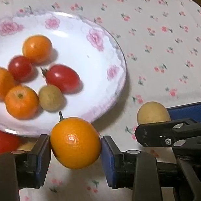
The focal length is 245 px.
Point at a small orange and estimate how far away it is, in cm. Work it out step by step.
Location: (75, 143)
Opposite edges: (71, 117), (80, 169)
Size in the image = sqrt((80 - 71)^2 + (169 - 117)^2) = 53 px
Actual size ≈ 3.3 cm
Depth = focal length * actual size / size in the image = 245 * 3.3 / 53 = 15.3 cm
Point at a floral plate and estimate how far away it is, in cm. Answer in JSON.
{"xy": [98, 48], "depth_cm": 29.9}
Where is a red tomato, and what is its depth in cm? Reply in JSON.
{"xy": [0, 144], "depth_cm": 20.2}
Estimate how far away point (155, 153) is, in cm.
23.6
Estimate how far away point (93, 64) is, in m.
0.294
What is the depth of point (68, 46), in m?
0.312
